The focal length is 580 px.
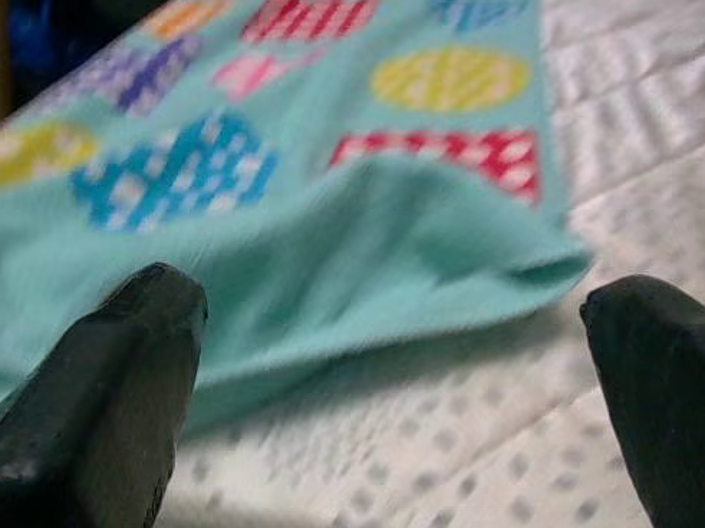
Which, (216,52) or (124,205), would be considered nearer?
(124,205)

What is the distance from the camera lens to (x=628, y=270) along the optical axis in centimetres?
30.6

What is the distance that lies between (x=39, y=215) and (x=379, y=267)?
0.220m

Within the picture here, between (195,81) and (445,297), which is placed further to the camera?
(195,81)

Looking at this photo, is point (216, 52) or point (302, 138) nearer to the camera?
point (302, 138)

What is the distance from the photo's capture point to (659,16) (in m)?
0.611

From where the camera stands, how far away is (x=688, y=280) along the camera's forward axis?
296mm

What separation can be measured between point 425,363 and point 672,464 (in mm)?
186

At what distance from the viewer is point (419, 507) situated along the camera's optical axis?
21.0 centimetres

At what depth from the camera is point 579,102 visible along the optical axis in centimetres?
46.8

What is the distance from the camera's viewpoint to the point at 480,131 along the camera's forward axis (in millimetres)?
427

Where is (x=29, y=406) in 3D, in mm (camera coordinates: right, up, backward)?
(-34, -15, -61)

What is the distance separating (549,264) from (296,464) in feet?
0.456

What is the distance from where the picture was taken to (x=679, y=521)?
2.95 inches

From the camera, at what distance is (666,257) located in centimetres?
31.1

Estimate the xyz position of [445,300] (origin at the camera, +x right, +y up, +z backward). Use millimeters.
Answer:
(43, -17, -265)

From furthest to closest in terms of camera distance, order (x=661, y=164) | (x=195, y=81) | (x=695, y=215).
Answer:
(x=195, y=81)
(x=661, y=164)
(x=695, y=215)

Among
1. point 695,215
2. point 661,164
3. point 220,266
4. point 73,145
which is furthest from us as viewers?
point 73,145

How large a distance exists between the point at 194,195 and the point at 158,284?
30.1 cm

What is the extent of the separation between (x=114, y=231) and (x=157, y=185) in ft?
0.169

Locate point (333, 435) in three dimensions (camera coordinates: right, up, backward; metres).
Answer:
(-0.007, -0.069, -0.235)

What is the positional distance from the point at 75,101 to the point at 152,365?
0.486 m

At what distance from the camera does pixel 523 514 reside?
0.205 metres
